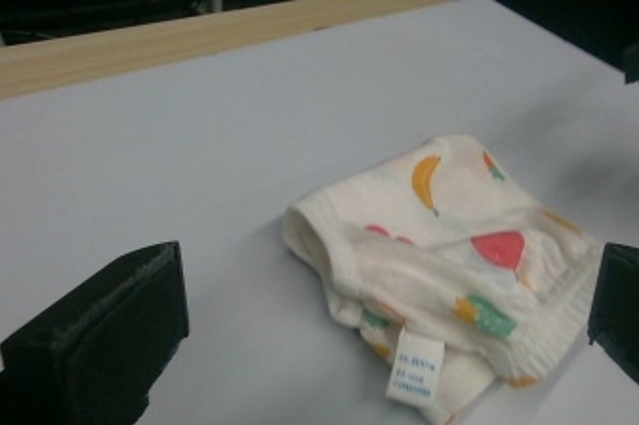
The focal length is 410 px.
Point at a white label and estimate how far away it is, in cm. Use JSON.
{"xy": [420, 351], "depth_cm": 17.3}
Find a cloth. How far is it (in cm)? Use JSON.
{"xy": [445, 260], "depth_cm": 18.6}
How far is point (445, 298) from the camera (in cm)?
17.7
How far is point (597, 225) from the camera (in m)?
0.278
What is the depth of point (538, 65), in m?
0.431
